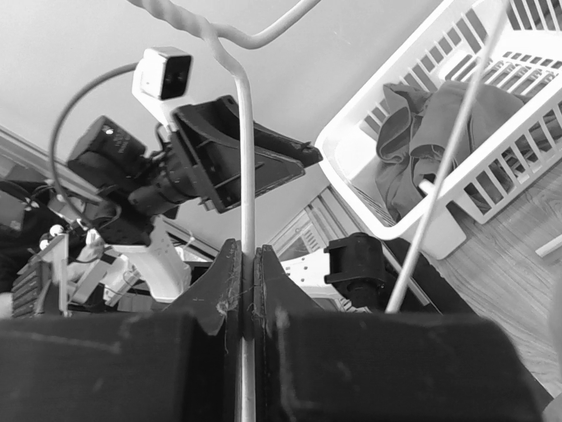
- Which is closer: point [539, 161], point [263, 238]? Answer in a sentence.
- Pretty sure it's point [539, 161].
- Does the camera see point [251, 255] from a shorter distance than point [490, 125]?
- yes
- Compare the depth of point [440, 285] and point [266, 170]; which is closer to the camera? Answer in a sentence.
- I'd say point [266, 170].
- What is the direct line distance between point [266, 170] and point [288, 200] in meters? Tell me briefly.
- Around 0.528 m.
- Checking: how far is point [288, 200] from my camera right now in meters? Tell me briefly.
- 0.847 m, roughly.
